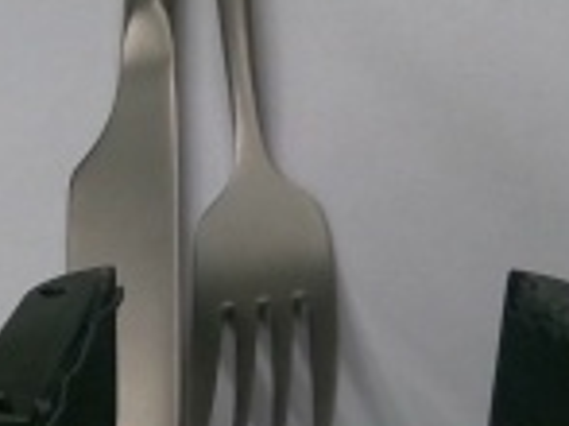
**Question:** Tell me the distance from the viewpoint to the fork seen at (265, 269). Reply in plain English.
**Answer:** I'd say 13.8 cm.

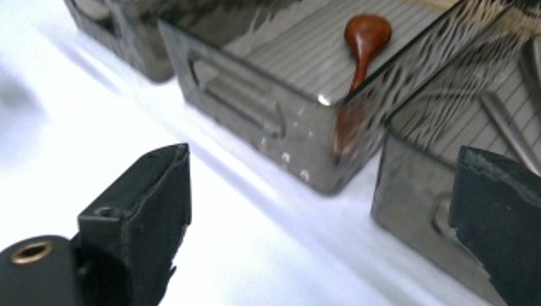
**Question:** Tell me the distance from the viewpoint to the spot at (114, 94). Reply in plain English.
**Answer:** I'd say 31.7 cm.

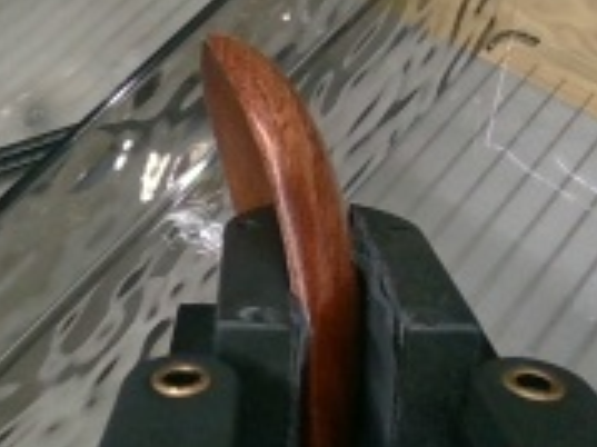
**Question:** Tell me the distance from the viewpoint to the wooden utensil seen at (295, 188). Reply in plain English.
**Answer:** I'd say 8.7 cm.

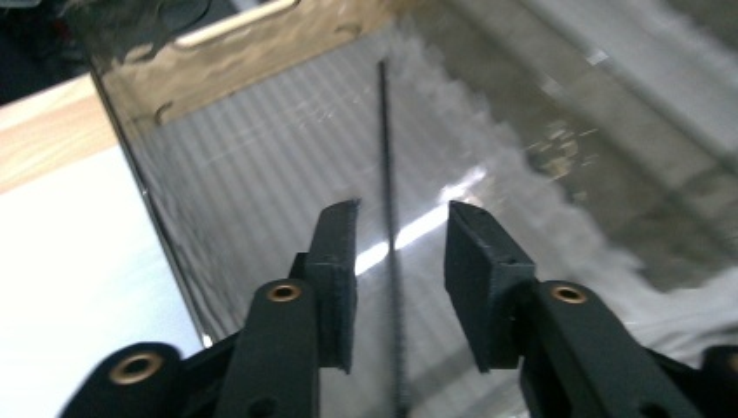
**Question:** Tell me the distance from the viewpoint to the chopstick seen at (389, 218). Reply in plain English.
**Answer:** I'd say 20.8 cm.

